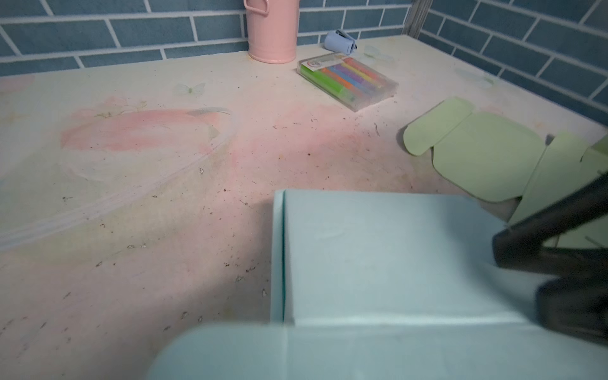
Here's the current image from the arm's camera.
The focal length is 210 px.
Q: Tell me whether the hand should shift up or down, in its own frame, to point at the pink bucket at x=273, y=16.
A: Up
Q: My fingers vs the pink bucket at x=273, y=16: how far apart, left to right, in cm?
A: Left by 3.1 centimetres
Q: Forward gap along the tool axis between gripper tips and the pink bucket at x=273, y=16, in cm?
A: Approx. 38.1 centimetres
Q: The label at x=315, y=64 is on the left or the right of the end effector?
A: Right
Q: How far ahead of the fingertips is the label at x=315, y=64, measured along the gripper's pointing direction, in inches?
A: Approx. 14.4 inches
